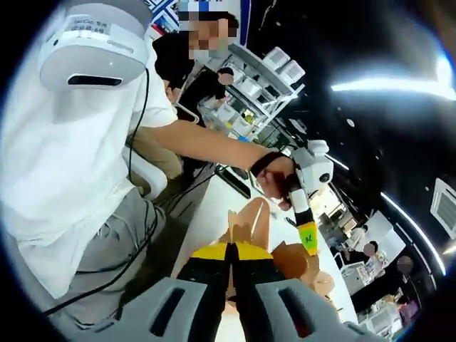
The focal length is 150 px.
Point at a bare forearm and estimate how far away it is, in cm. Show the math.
Location: (190, 140)
Opposite edges: (202, 159), (212, 130)
Size in pixels = sqrt((212 - 202)^2 + (159 - 130)^2) = 31 px
True size ≈ 6.9 cm
Depth = focal length * true size / size in pixels = 150 * 6.9 / 31 = 33.4 cm
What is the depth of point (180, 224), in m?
0.383
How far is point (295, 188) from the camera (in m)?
0.207
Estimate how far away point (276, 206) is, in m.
0.725
